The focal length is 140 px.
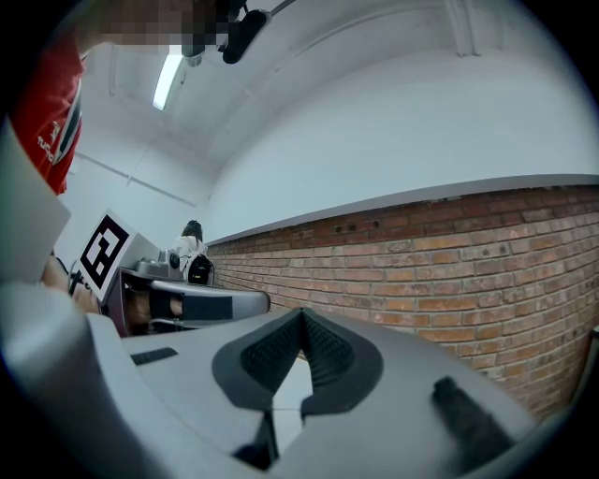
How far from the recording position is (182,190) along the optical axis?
2035 millimetres

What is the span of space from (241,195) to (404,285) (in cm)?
152.3

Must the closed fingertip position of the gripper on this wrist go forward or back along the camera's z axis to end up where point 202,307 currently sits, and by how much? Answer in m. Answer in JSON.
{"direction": "back", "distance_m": 0.018}

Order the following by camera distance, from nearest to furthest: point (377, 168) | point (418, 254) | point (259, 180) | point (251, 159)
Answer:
point (418, 254) → point (377, 168) → point (259, 180) → point (251, 159)

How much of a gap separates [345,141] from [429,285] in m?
0.824

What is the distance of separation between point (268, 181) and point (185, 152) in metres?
2.578

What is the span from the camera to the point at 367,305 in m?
0.538

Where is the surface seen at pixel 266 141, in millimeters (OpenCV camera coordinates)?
(-425, -1165, 1461)

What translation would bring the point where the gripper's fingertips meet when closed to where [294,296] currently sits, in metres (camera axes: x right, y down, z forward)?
(-0.037, 0.276, 0.678)

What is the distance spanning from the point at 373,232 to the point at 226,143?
277.2 centimetres

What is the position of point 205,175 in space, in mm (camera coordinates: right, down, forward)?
(-1945, -1291, 2380)

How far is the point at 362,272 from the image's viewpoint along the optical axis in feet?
1.954

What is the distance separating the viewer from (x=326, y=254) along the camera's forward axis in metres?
0.740

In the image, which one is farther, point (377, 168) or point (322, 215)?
point (322, 215)

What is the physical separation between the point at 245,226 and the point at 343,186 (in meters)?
0.807

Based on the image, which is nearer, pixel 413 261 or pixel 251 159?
pixel 413 261

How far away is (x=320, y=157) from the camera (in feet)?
2.573

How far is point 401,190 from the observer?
0.456 metres

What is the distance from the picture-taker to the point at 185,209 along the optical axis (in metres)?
2.073

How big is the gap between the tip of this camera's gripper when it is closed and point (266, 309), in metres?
0.030

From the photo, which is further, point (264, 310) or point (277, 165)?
point (277, 165)

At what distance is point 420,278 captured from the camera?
1.449ft

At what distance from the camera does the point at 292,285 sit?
0.815 m

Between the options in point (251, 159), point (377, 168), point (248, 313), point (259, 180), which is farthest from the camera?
point (251, 159)

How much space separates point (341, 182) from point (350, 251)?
332 millimetres

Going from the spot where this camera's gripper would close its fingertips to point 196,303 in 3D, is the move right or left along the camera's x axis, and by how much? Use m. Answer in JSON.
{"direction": "left", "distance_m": 0.073}

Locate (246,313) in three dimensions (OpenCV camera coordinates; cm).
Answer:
(-4.6, 6.2, 10.5)
